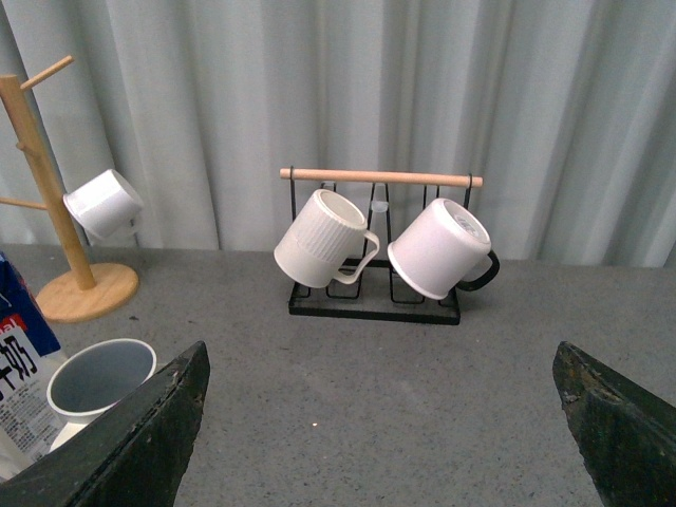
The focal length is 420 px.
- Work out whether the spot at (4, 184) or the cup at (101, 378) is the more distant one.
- the spot at (4, 184)
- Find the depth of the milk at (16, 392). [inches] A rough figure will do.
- 12 in
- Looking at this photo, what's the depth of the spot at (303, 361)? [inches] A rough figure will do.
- 19 in
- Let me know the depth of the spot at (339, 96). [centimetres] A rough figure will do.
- 60 cm
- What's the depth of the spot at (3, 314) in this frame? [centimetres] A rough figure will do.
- 30 cm
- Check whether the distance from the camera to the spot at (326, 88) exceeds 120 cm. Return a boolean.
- false
